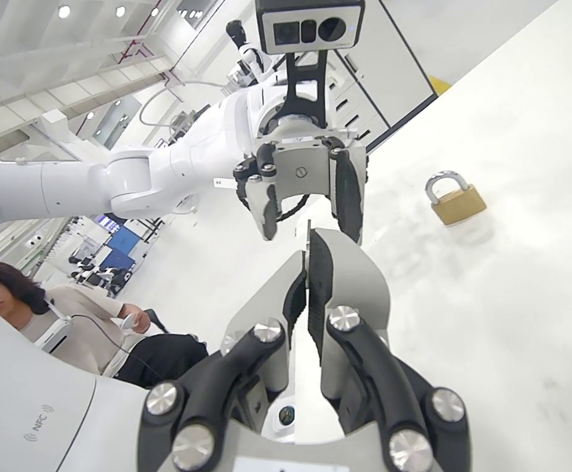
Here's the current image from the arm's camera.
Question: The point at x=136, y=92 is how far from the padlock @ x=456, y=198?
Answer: about 6.77 m

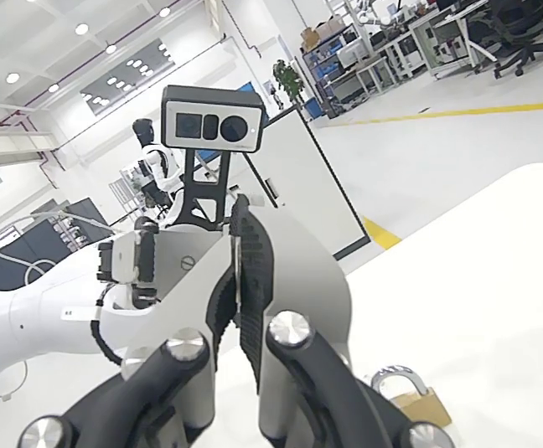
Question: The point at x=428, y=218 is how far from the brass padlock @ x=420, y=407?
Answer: about 2.26 m

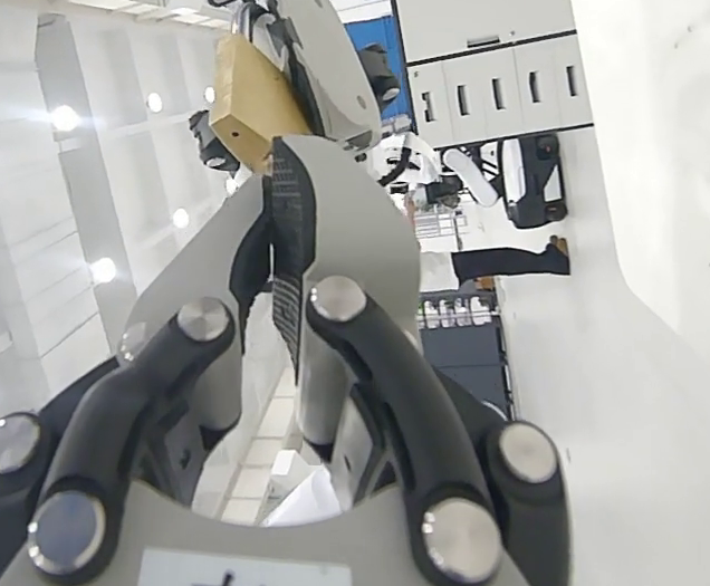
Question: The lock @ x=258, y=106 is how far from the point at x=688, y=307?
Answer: about 0.47 m

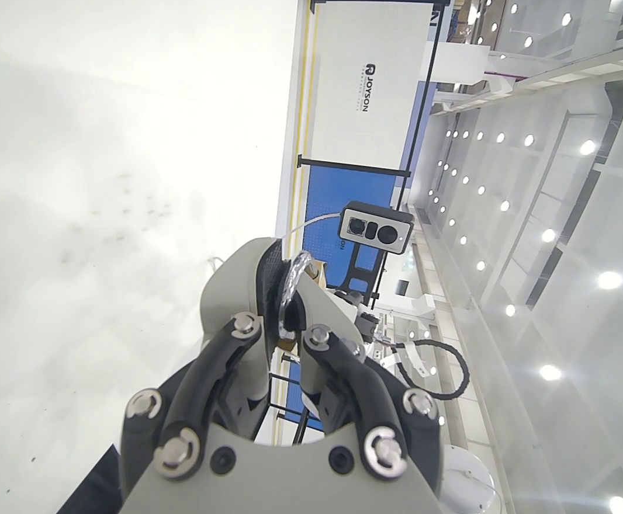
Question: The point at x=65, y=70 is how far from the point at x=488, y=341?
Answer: about 6.44 m

